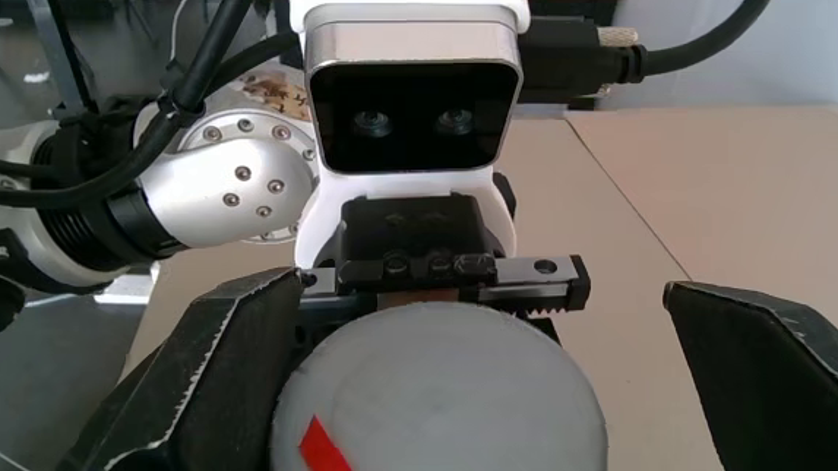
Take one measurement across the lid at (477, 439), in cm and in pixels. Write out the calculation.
Real size ≈ 4.4 cm
Edges: (278, 406), (605, 461)
Size in the image = √((605 − 278)² + (461 − 406)²) = 332 px
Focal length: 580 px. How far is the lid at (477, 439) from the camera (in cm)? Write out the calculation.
Depth = focal length × real size / size in the image = 580 × 4.4 / 332 = 7.7 cm
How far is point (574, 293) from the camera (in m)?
0.131
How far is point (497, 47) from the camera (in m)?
0.102
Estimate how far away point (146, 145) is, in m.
0.153
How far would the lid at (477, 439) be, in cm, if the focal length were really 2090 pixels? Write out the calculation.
Depth = focal length × real size / size in the image = 2090 × 4.4 / 332 = 27.7 cm
